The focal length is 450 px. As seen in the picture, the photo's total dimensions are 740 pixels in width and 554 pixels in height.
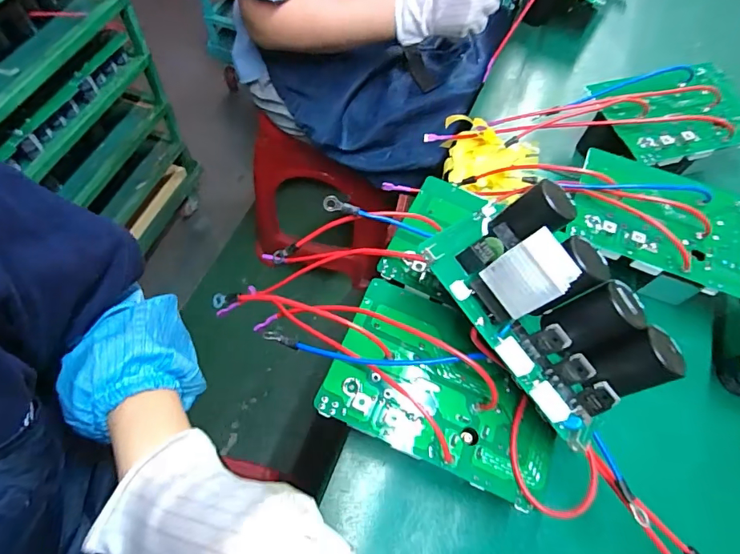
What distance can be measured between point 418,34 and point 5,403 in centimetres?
56.5

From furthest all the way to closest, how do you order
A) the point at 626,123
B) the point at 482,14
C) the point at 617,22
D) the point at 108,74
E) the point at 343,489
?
the point at 108,74
the point at 617,22
the point at 482,14
the point at 626,123
the point at 343,489

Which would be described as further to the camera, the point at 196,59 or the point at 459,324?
the point at 196,59

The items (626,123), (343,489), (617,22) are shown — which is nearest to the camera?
(343,489)

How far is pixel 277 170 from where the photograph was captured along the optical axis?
0.969 meters

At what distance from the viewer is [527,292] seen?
262mm

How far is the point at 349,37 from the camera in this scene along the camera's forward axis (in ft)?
1.910

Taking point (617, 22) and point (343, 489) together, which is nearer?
point (343, 489)

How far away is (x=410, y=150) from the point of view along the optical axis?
711 mm

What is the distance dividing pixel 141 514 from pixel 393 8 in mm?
577

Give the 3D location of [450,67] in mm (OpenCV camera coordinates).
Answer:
(119, -314, 680)

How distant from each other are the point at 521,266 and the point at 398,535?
0.211 m

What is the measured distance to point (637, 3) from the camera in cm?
67.2

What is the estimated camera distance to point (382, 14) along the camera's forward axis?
557 millimetres

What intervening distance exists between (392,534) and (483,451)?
0.093 meters

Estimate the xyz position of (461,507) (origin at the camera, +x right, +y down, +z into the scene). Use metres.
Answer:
(0.066, 0.168, 0.331)

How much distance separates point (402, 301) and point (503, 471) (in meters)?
0.135

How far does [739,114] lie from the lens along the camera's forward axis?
0.479m

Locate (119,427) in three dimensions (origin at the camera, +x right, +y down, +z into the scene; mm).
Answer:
(-158, 95, 272)

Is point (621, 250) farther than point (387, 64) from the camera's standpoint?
No

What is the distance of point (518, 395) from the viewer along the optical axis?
319 millimetres

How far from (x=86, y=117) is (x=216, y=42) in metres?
0.802

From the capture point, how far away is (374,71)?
0.693 meters
